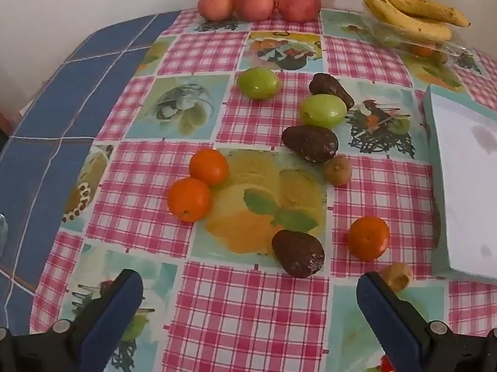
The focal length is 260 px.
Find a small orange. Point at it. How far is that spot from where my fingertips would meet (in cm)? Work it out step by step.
Where the fingertips would meet: at (246, 262), depth ≈ 13.1 cm
Small orange: at (190, 198), depth ≈ 20.8 cm
Ahead = object depth - fingertip depth = 20.8 - 13.1 = 7.7 cm
Right of the fingertips ≈ -4.6 cm
Down from the fingertips ≈ -3.2 cm
Distance = √(ahead² + right² + down²) = √(7.7² + (-4.6)² + (-3.2)²) = 9.5 cm
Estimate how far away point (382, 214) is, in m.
0.22
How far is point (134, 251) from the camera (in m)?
0.22
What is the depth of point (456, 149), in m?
0.23
